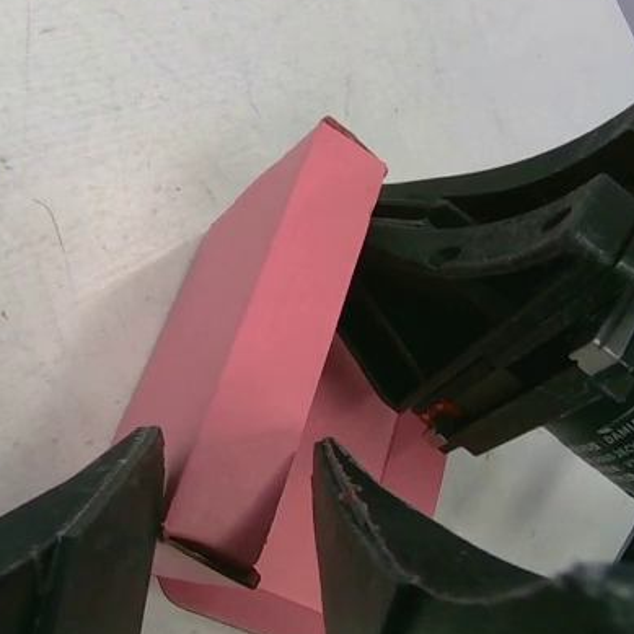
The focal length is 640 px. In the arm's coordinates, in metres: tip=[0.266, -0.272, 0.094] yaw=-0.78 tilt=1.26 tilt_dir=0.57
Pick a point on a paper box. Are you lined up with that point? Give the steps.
Paper box: pixel (251, 378)
Spot straight below the gripper: (235, 447)
Offset right in the picture ≈ 0.003 m
Offset up in the picture ≈ 0.017 m
Picture right, in the arm's axes = (cos(yaw), sin(yaw)) = (cos(-0.78), sin(-0.78)) = (0.711, -0.703)
Picture up, in the arm's axes = (-sin(yaw), cos(yaw)) = (0.703, 0.711)
Move = offset right × picture right + offset up × picture up = 0.003 × (0.711, -0.703) + 0.017 × (0.703, 0.711) = (0.014, 0.010) m
Target = tip + move = (0.266, -0.272) + (0.014, 0.010) = (0.280, -0.262) m
Distance to move = √(0.014² + 0.010²) = 0.017 m
Lined up (within 0.02 m)? 0.017 < 0.02, so yes
